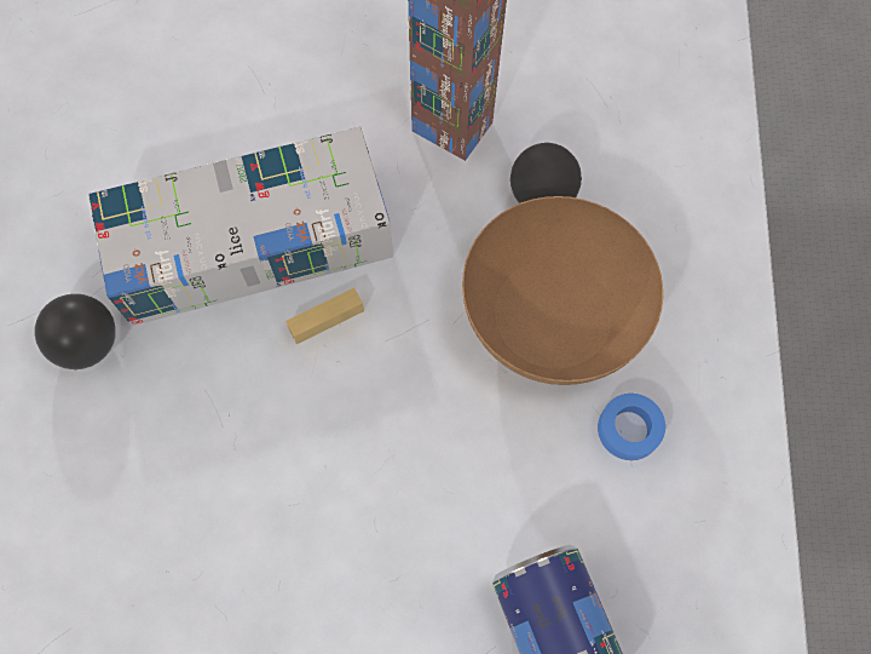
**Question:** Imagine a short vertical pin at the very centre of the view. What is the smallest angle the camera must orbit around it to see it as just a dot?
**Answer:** 21°

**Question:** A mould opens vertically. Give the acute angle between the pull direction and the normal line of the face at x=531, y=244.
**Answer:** 54°

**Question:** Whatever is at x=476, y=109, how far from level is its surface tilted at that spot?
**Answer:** 90°

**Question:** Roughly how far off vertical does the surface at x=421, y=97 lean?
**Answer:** 0°

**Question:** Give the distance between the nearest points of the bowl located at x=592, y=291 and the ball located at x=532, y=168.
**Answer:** 0.013 metres

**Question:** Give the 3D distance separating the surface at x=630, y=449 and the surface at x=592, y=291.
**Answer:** 0.154 metres

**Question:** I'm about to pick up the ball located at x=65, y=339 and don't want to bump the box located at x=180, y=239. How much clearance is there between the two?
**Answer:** 0.008 metres

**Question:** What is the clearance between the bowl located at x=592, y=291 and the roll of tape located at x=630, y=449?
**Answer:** 0.027 metres

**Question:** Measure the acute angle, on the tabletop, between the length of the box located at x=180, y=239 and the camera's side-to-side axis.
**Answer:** 16°

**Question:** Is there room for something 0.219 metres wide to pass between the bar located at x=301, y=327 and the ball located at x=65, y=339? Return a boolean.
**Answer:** false

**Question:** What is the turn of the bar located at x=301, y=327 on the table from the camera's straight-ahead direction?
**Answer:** 61°

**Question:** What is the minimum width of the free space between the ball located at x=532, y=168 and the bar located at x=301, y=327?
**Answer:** 0.173 metres

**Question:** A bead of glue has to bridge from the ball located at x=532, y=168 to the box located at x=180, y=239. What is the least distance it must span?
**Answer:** 0.123 metres

